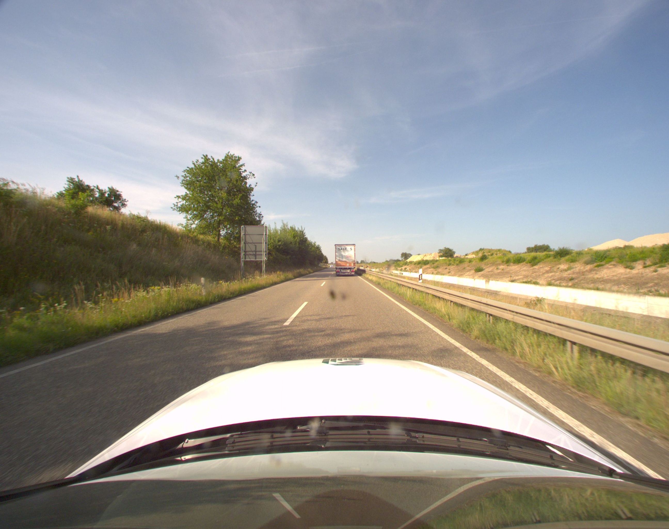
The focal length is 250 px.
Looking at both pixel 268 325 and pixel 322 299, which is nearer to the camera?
pixel 268 325

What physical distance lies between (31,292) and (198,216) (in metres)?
19.7

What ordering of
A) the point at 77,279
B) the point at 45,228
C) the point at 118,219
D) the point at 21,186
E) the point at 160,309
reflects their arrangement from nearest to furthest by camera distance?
the point at 160,309
the point at 77,279
the point at 45,228
the point at 21,186
the point at 118,219

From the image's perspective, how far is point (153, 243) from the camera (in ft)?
54.1

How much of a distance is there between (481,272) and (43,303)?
279ft

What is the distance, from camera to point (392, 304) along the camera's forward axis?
958 cm

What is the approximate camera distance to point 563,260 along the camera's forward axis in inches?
2144

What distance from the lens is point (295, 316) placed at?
7445mm

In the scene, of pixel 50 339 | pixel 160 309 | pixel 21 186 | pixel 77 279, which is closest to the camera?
pixel 50 339

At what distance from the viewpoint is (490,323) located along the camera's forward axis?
192 inches

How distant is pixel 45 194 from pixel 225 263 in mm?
10765

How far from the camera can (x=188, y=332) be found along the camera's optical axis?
590 cm

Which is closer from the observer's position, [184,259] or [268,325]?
[268,325]

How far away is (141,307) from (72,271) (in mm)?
4480

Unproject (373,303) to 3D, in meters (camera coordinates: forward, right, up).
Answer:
(9.89, 1.34, -1.56)

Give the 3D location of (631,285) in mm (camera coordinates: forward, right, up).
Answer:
(35391, 41306, -3118)

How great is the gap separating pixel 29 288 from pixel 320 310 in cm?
885

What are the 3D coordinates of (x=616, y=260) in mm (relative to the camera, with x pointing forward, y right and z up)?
(43769, 48595, 441)

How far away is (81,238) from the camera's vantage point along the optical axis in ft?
38.9

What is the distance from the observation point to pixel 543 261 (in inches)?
2331

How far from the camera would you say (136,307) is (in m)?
7.28

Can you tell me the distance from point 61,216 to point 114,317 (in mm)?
9737

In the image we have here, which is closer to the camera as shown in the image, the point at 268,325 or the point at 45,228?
the point at 268,325
